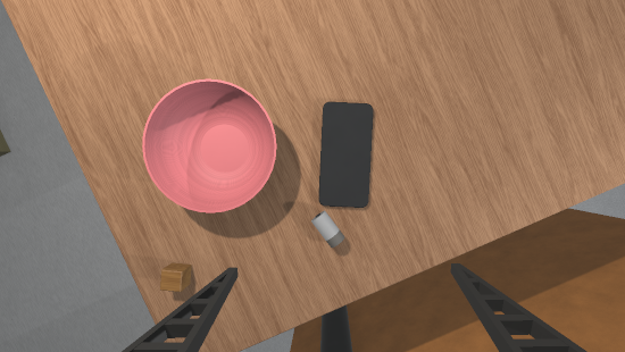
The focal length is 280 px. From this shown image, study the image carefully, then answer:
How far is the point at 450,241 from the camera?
42.3 centimetres

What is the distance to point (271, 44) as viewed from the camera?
1.393ft

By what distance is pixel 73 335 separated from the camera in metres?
1.131

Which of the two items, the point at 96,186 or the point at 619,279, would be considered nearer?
the point at 96,186

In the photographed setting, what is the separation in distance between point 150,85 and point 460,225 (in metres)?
0.520

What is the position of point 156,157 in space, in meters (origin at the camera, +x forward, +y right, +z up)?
(0.399, -0.211, 0.025)

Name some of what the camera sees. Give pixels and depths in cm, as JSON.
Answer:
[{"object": "phone", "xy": [346, 154], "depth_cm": 41.8}, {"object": "battery", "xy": [327, 229], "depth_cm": 40.7}, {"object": "bowl", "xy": [209, 145], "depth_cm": 43.4}, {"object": "cube", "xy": [175, 277], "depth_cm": 42.0}]

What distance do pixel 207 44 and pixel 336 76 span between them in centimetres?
20.1

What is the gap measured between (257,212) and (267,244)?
52 mm

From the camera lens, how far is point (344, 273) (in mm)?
435

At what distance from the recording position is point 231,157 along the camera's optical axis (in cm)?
43.3

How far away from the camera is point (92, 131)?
0.448 metres

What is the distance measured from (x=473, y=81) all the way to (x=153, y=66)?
0.484 metres

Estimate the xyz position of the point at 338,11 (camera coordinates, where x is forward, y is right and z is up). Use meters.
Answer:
(0.416, 0.041, 0.247)

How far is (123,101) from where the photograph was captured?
0.443m

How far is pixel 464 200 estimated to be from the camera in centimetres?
41.8
